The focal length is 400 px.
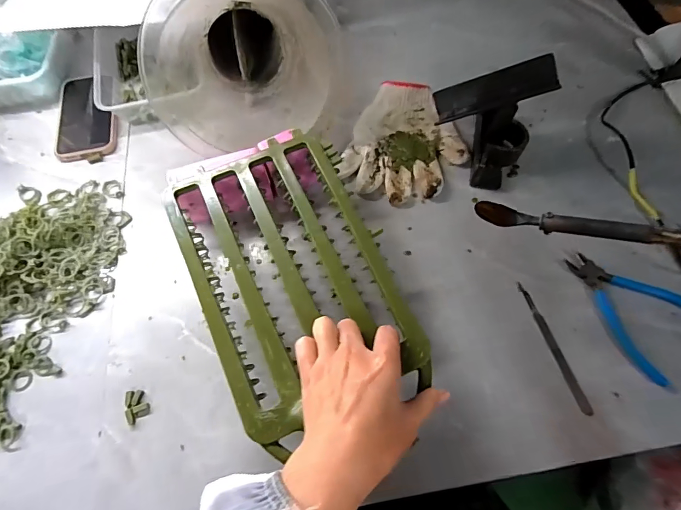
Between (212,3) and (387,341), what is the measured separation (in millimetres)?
417

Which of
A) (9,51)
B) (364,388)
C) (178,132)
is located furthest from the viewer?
(9,51)

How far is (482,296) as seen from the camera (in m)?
0.445

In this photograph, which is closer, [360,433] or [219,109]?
[360,433]

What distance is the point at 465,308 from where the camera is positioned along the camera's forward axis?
0.441 metres

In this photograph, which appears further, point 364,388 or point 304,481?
point 364,388

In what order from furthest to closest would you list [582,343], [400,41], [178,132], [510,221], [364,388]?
[400,41] → [178,132] → [582,343] → [510,221] → [364,388]

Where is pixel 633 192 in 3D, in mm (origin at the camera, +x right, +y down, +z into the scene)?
(370, -79, 508)

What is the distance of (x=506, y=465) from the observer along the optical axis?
1.230ft

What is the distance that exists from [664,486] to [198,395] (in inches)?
33.24

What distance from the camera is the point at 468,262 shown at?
46.9cm

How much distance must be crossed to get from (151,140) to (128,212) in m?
0.126

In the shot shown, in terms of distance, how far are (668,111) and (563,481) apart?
0.891m

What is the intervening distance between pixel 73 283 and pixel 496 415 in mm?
479

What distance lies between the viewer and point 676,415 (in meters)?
0.382

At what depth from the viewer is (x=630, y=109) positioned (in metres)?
0.600

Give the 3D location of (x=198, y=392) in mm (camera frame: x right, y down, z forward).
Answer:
(-145, 140, 411)

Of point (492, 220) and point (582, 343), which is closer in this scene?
point (492, 220)

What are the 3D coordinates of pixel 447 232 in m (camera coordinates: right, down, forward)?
(0.128, -0.026, 0.480)

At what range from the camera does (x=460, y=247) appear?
0.476 m

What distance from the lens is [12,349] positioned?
0.429 meters

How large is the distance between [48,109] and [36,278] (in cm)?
29.9

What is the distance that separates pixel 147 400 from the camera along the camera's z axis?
0.407 meters
